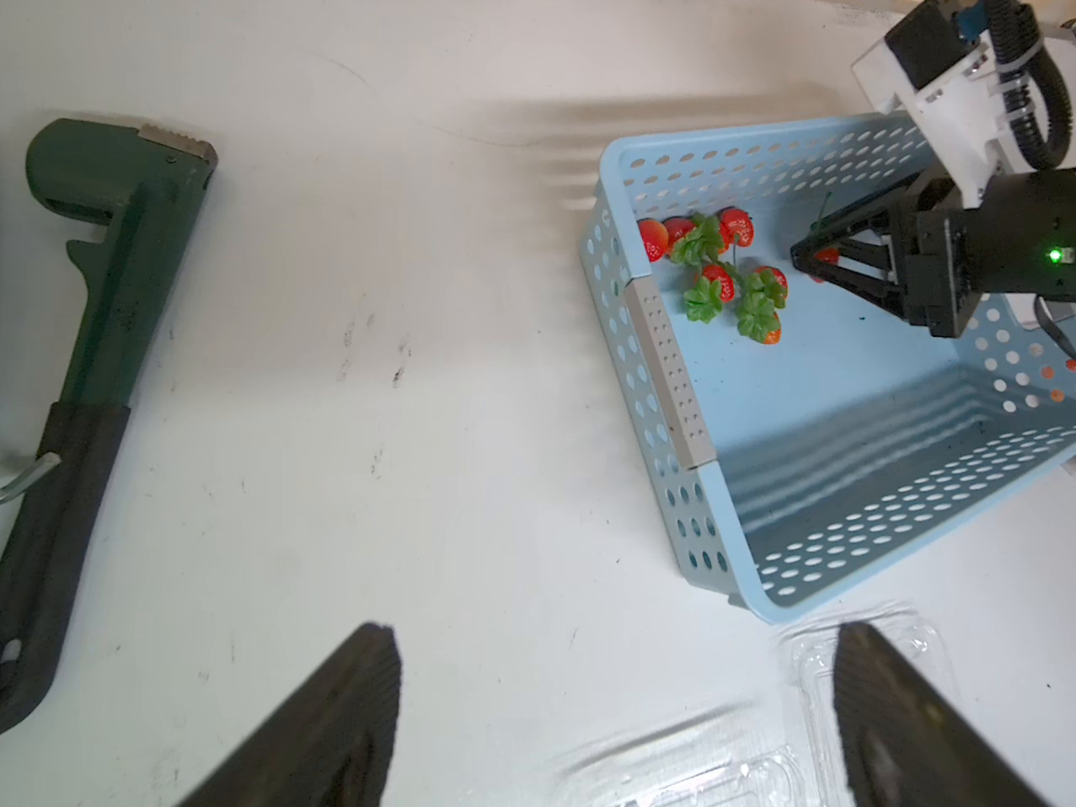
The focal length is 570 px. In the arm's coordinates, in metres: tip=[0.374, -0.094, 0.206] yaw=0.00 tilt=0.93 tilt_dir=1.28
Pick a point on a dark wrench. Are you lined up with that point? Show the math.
Dark wrench: at (73, 397)
Where the gripper would land if lowered vertically: (466, 609)
Gap right in the image ≈ -0.161 m
Gap up in the image ≈ 0.073 m
Image right, in the arm's axes = (cos(yaw), sin(yaw)) = (cos(0.00), sin(0.00)) = (1.000, 0.000)
Image up, in the arm's axes = (-sin(yaw), cos(yaw)) = (0.000, 1.000)
Move = gap right × image right + gap up × image up = -0.161 × (1.000, 0.000) + 0.073 × (0.000, 1.000) = (-0.161, 0.073) m
Goal = tip + move = (0.374, -0.094) + (-0.161, 0.073) = (0.213, -0.021) m
Length of the move = √((-0.161)² + 0.073²) = 0.177 m
Lined up (within 0.02 m)? 0.177 ≥ 0.02, so no
